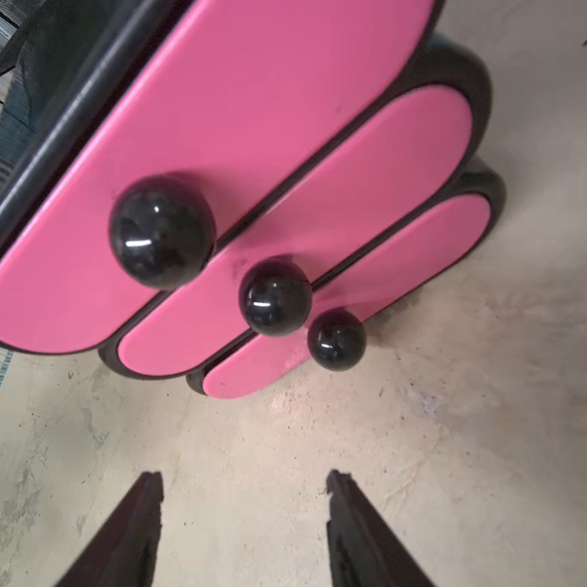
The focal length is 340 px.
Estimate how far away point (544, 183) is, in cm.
17.7
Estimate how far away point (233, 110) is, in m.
0.090
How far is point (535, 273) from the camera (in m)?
0.168
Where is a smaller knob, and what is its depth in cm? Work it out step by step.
Location: (338, 336)
Opposite edges: (316, 360), (358, 319)
Apparent span = sqrt((358 - 316)^2 + (360 - 319)^2) = 59 px
Real span: about 2.9 cm
Depth = focal length * real span / apparent span = 340 * 2.9 / 59 = 16.7 cm
